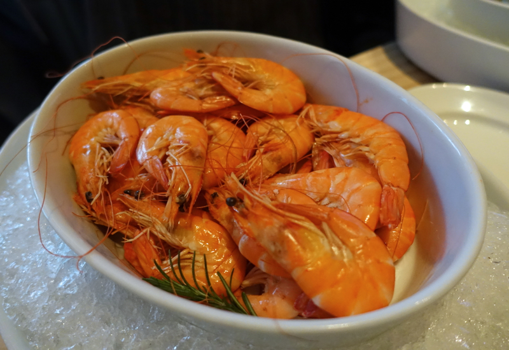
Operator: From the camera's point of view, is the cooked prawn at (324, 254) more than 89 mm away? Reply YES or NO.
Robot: YES.
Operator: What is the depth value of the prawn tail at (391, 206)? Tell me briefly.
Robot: Close to 225 mm.
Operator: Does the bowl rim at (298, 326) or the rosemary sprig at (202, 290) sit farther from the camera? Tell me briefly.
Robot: The rosemary sprig is the more distant one.
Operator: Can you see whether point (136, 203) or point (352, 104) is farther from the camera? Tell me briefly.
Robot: Point (352, 104) is more distant.
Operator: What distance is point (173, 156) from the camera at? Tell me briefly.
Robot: Maybe 251 mm.
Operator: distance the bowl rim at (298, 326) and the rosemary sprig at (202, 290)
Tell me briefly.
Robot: Roughly 61 mm in a straight line.
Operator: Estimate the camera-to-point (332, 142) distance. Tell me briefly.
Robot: I'd say 281 mm.
